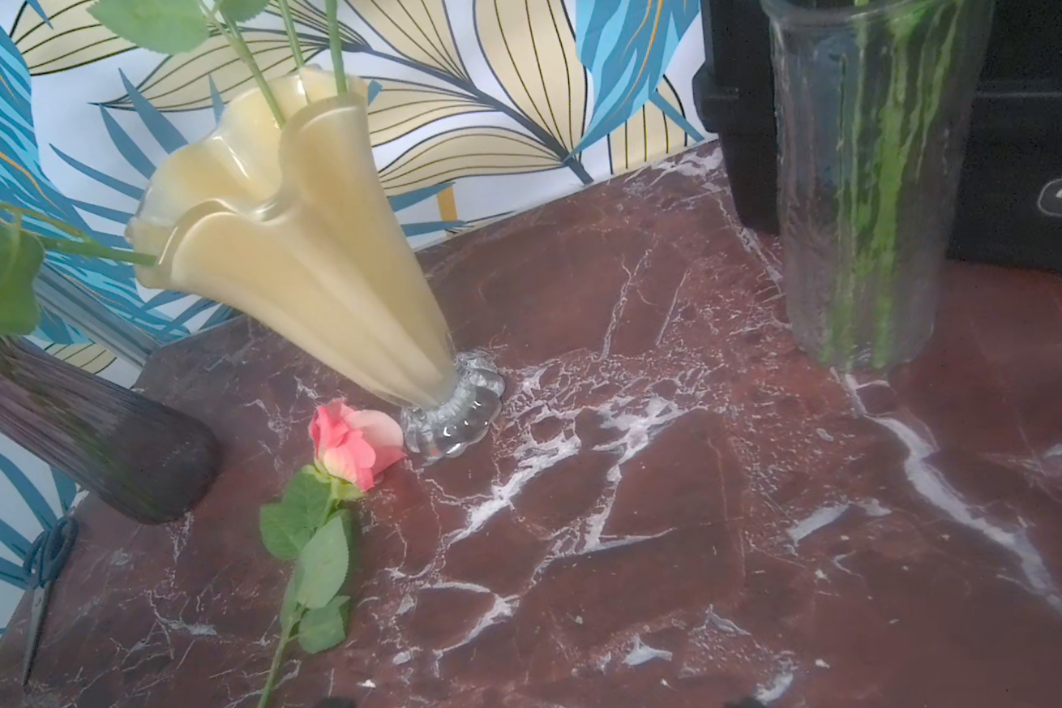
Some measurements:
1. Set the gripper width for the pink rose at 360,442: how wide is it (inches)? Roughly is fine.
3 in.
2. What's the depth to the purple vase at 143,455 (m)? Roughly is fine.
0.49 m.
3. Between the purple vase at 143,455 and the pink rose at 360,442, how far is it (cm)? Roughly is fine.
23 cm.
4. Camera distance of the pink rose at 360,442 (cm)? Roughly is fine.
41 cm.
